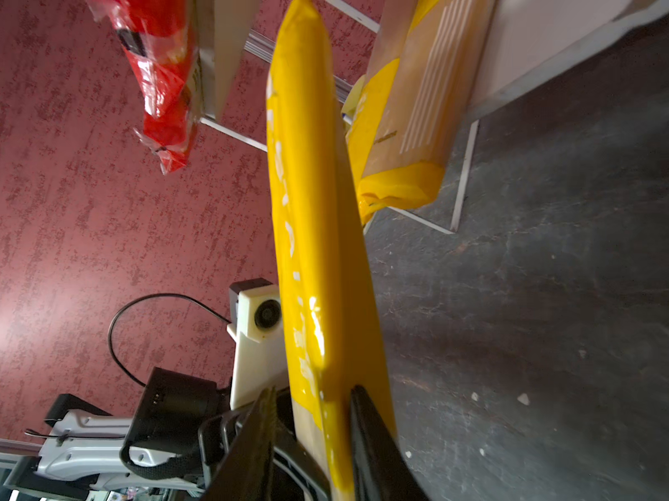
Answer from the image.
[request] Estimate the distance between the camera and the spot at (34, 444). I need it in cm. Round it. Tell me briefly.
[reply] Depth: 57 cm.
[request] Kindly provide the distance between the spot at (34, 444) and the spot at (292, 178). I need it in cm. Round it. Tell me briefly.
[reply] That's roughly 93 cm.
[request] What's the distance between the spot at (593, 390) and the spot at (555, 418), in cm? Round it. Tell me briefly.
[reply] ~3 cm
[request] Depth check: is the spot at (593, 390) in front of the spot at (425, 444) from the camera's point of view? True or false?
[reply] true
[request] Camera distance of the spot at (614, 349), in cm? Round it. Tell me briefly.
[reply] It's about 22 cm away.
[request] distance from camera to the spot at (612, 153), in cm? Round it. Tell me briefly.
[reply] Maybe 26 cm.
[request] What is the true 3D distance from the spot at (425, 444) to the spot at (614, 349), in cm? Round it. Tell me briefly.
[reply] It comes to 21 cm.
